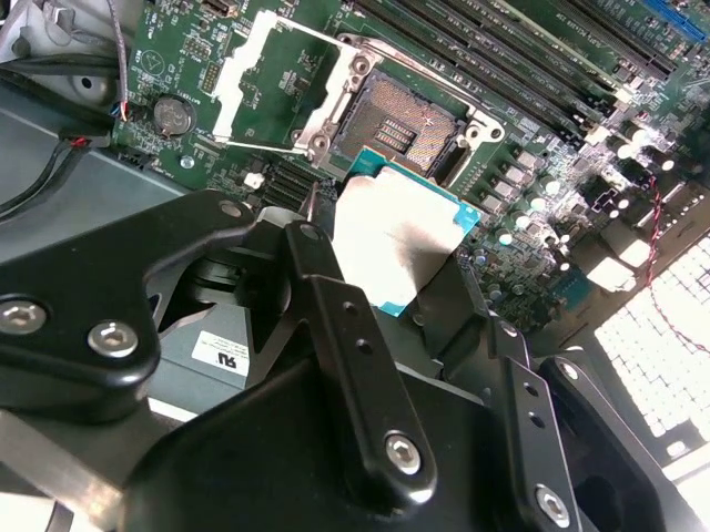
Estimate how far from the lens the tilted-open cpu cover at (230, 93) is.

around 7.4 inches

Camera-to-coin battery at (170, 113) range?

around 9.4 inches

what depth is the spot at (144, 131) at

around 9.9 inches

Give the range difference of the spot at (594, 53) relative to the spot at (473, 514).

around 5.9 inches

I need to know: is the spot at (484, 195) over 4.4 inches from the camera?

yes

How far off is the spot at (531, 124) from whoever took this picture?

around 9.4 inches

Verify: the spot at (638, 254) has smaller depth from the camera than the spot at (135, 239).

no

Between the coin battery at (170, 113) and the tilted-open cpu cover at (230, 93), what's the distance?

around 2.7 inches

